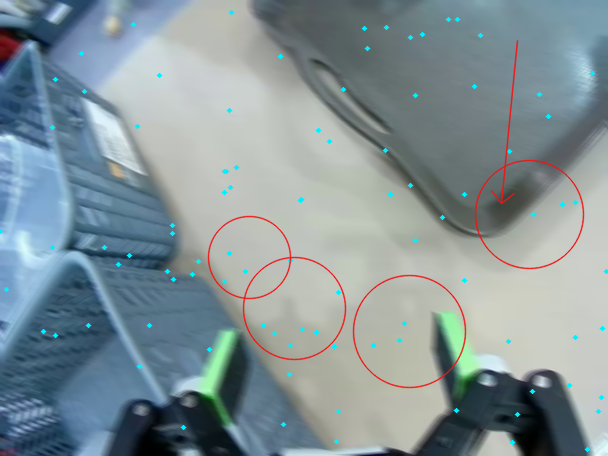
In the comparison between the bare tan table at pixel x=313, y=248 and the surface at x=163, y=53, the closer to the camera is the bare tan table at pixel x=313, y=248.
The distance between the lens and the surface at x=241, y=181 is 0.271 m.
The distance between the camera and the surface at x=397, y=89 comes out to 0.244 m.
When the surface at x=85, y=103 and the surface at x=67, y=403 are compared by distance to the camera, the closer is the surface at x=85, y=103.
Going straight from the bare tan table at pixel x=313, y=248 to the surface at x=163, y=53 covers 0.260 m.
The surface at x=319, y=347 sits 0.244 m from the camera.
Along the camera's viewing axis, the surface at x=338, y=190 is 0.252 m out.
